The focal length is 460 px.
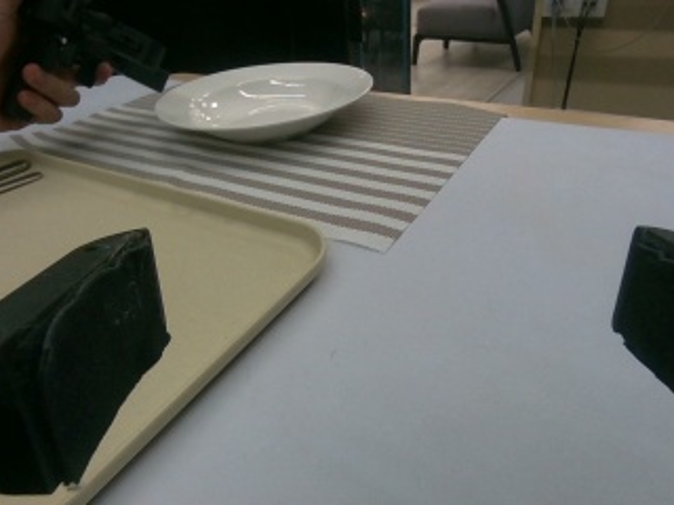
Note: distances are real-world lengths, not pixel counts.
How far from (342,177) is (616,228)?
7.63 inches

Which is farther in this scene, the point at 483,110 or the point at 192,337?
the point at 483,110

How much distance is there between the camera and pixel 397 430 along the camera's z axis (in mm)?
176

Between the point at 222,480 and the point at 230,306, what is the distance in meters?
0.094

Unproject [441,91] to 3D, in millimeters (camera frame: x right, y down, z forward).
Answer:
(640, -985, 2772)

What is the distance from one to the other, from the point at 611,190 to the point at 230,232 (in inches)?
10.26

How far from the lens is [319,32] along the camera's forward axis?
4.923ft

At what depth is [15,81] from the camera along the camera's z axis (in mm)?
400

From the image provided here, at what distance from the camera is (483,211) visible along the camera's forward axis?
0.992 feet

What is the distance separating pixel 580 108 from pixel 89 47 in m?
1.406

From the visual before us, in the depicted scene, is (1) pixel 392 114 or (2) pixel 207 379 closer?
(2) pixel 207 379

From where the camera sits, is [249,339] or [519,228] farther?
[519,228]

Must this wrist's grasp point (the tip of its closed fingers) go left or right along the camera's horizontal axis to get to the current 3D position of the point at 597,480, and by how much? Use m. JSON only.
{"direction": "right", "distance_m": 0.074}

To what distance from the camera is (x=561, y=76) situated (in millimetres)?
1371

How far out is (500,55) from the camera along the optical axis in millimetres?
3398

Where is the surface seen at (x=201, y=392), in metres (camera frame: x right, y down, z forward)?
(-0.059, 0.061, 0.202)

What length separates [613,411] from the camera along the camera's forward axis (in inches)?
6.69

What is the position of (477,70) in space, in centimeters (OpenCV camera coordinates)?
(96.1, -124.7, 308.9)

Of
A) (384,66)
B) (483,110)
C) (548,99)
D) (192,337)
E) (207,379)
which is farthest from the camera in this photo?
(384,66)

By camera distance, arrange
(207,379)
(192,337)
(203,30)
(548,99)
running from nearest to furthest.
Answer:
(207,379), (192,337), (203,30), (548,99)

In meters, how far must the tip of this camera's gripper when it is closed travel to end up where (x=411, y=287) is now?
0.137

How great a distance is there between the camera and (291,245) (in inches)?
11.15

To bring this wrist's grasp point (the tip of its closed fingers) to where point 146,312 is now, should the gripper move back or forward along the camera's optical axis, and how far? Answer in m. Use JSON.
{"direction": "back", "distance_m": 0.029}

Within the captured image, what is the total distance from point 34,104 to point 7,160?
6.9cm

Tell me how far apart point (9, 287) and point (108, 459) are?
6.48 inches

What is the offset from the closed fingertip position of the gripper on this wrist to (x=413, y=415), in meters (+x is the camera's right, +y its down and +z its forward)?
(0.017, 0.058, 0.068)

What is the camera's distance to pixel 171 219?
1.060ft
